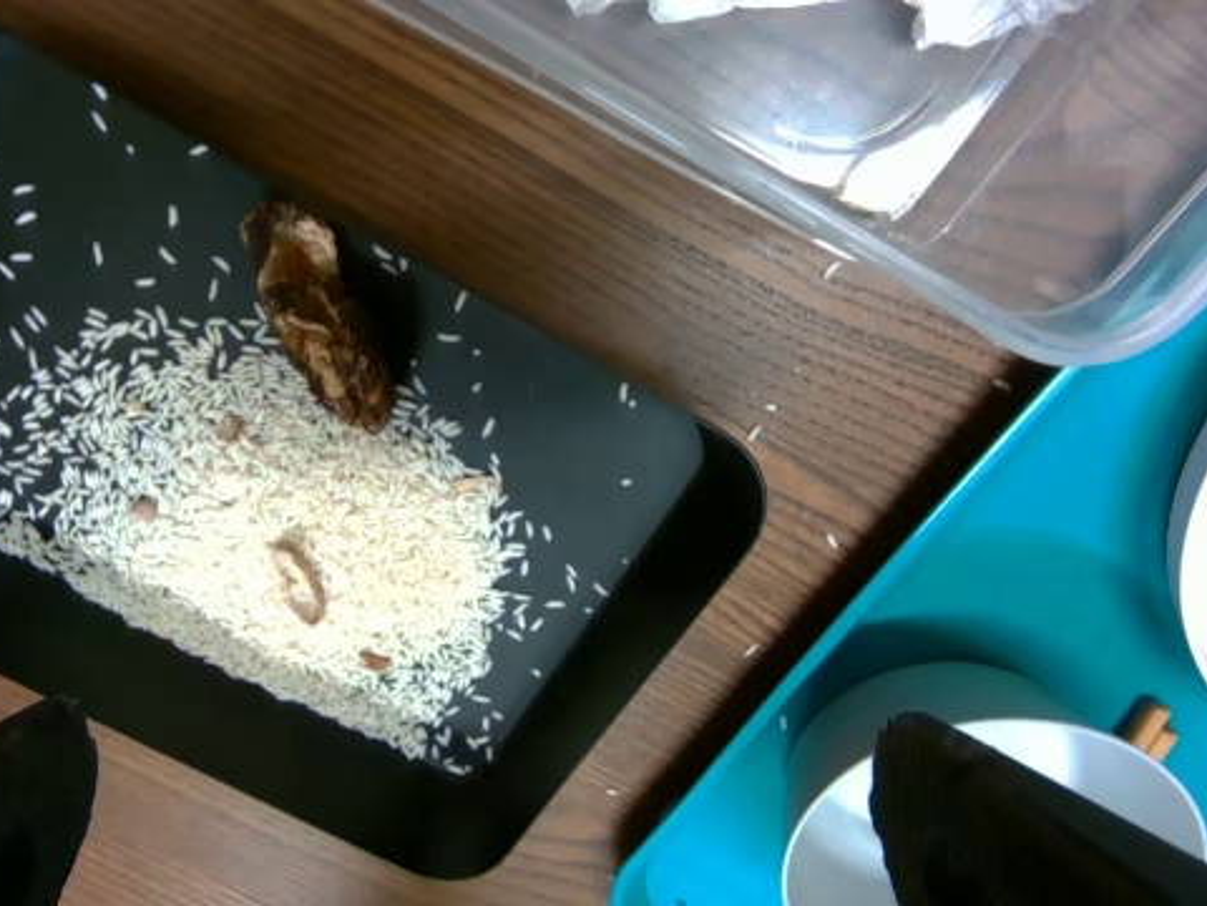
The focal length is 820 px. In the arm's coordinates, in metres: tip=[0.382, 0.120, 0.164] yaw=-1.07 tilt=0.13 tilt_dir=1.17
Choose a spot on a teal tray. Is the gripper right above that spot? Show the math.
Teal tray: pixel (1019, 587)
Where the gripper would land: (531, 378)
Gap right in the image: about 0.160 m
Gap up in the image: about -0.064 m
Image right, in the arm's axes = (cos(yaw), sin(yaw)) = (cos(-1.07), sin(-1.07)) = (0.480, -0.877)
Image up, in the arm's axes = (-sin(yaw), cos(yaw)) = (0.877, 0.480)
Move = gap right * image right + gap up * image up = 0.160 * (0.480, -0.877) + (-0.064) * (0.877, 0.480) = (0.021, -0.171) m
Target = tip + move = (0.382, 0.120) + (0.021, -0.171) = (0.403, -0.051) m
Distance to move = sqrt(0.021^2 + (-0.171)^2) = 0.172 m
Lined up (within 0.02 m)? 0.172 >= 0.02, so no
